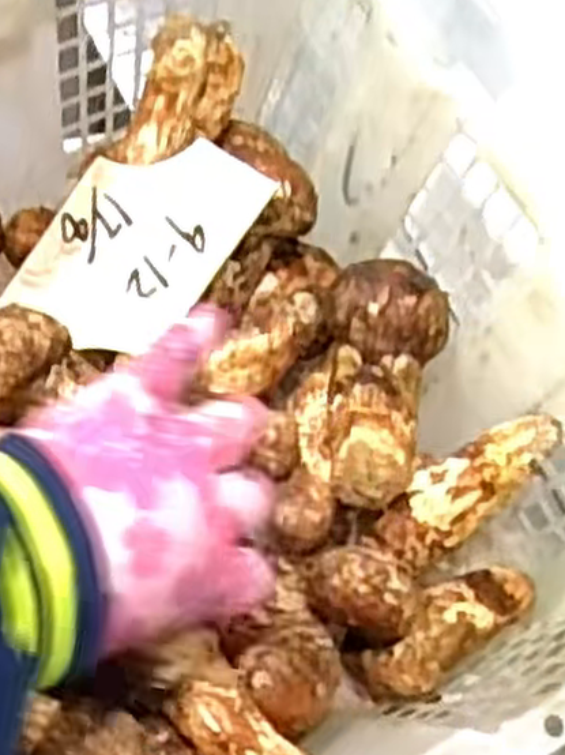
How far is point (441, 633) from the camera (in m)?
0.453
